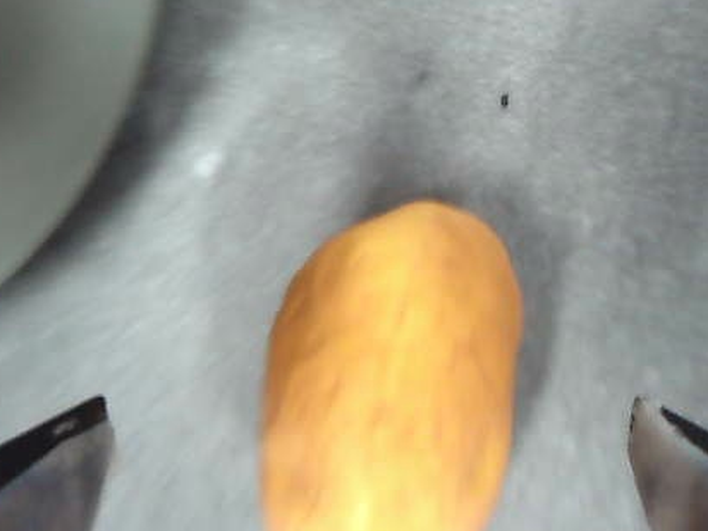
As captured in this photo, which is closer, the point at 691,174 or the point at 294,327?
the point at 294,327

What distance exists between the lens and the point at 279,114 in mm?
225

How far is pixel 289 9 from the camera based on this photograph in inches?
8.93

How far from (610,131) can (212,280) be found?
12.0 centimetres

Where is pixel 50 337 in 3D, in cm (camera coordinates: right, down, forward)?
(-8.8, 2.1, 22.7)

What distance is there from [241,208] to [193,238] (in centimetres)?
1.6

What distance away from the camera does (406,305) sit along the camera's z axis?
6.18 inches

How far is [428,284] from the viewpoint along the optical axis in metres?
0.161

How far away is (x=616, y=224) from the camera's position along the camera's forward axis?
212 millimetres

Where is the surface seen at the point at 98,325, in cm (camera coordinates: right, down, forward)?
(-7.4, 1.7, 22.6)

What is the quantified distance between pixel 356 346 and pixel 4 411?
5.04 inches

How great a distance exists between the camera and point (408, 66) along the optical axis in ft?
0.727

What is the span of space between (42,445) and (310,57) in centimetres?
14.7

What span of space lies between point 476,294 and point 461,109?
7.4 cm

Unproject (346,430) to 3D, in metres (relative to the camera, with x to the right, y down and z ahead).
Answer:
(-0.001, 0.031, 0.147)

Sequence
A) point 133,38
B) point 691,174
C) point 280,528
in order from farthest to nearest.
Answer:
point 691,174, point 133,38, point 280,528

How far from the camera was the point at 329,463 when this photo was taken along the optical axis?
0.146 meters

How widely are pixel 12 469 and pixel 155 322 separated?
124 millimetres

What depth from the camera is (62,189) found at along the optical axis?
191mm

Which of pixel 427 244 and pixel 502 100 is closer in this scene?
pixel 427 244

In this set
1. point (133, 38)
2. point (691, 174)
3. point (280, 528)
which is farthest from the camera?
point (691, 174)

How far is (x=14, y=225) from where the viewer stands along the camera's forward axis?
0.598 ft

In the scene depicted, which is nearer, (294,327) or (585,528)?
(294,327)
